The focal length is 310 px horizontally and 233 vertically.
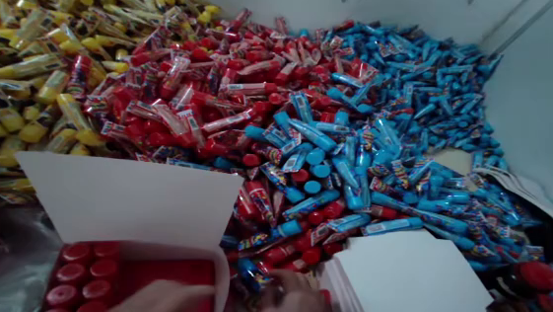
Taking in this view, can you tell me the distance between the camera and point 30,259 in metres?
0.406

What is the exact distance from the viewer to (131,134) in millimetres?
510

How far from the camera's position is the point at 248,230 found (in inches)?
19.45

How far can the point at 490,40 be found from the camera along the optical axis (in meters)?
1.175

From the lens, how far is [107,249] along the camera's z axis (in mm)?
367

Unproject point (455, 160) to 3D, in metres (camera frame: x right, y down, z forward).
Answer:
(0.578, 0.021, 0.965)

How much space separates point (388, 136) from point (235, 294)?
517 mm

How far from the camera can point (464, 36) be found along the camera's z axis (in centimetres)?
119.2

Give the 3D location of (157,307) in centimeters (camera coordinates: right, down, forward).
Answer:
(-8.6, 14.6, 21.6)

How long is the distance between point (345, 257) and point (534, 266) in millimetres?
297

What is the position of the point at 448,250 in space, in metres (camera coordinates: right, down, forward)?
(0.296, 0.217, 0.496)

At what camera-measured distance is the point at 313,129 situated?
55.3 cm

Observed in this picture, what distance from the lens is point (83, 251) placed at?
1.175 ft

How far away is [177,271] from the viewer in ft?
1.362
